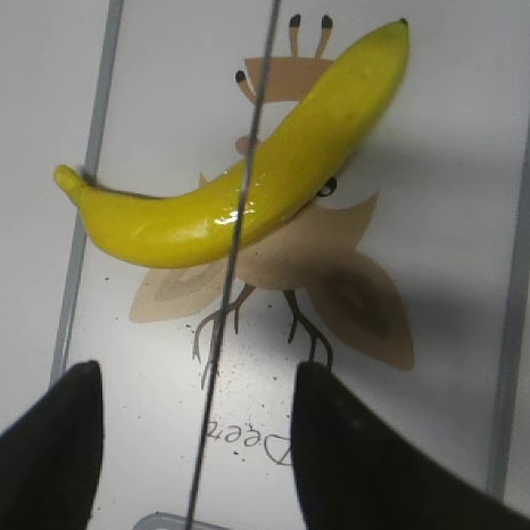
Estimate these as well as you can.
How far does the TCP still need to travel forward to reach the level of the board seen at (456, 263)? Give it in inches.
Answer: 5.7 in
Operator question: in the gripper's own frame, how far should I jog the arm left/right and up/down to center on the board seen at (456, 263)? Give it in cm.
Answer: 12.3 cm to the right / 2.3 cm down
